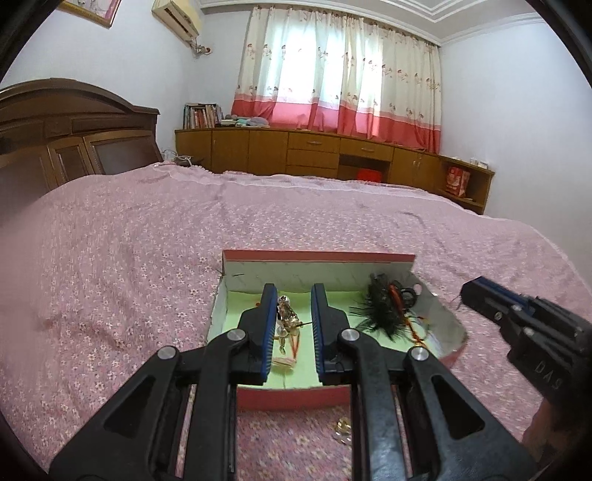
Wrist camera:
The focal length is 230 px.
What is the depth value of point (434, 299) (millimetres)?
About 260 millimetres

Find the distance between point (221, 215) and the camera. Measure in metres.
About 0.50 metres

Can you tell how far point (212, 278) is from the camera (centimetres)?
About 33 centimetres

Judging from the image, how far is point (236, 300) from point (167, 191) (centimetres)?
About 56 centimetres

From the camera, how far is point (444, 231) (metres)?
About 0.50 metres

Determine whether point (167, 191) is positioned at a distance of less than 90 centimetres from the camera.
Yep

